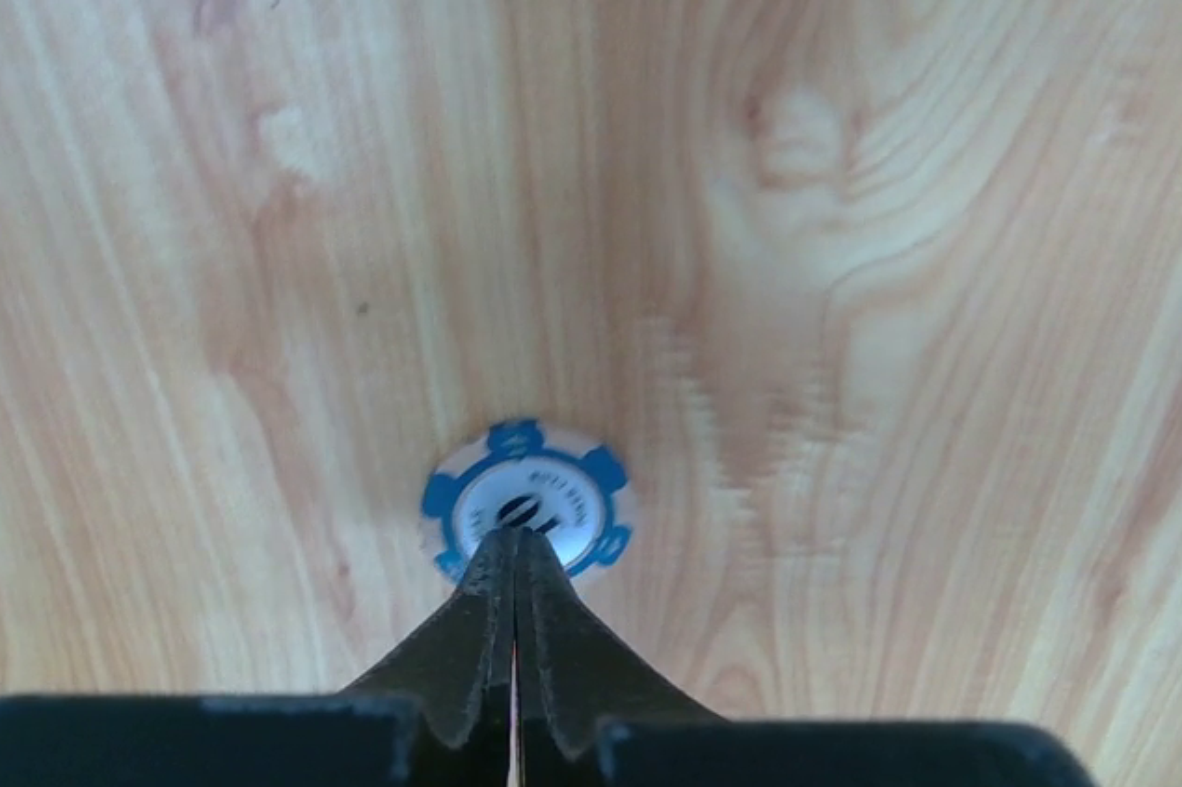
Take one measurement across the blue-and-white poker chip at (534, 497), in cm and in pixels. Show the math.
Real span ≈ 3.8 cm
Edges: (420, 503), (625, 494)
Span in the image = √((625 - 420)² + (503 - 494)²) = 205 px
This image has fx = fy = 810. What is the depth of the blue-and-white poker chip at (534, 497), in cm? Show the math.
Distance = focal length × real span / span in the image = 810 × 3.8 / 205 = 15.0 cm
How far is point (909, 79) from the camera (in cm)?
11.7
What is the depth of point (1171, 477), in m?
0.159
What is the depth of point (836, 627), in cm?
17.4
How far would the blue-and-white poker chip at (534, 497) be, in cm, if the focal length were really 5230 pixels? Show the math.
Distance = focal length × real span / span in the image = 5230 × 3.8 / 205 = 96.9 cm
